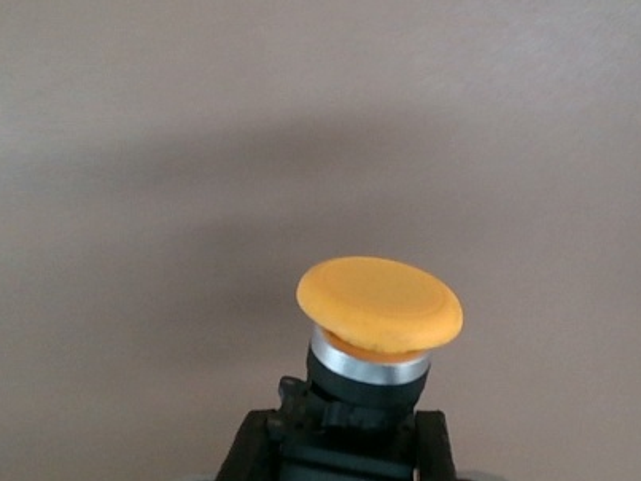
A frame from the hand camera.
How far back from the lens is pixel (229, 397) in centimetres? 38.9 cm.
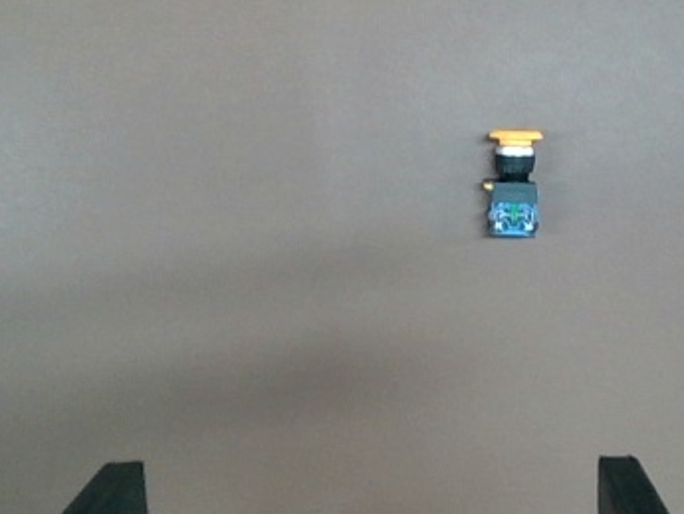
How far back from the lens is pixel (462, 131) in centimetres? 56.4 cm.
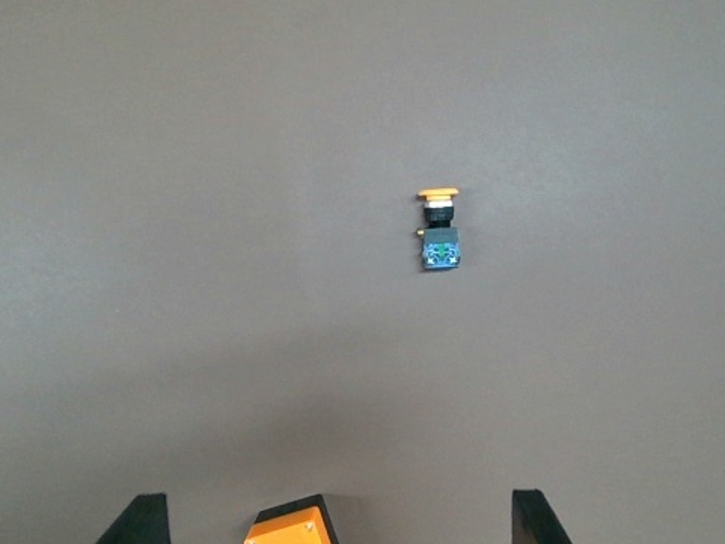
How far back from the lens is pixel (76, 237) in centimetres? 60.7 cm.
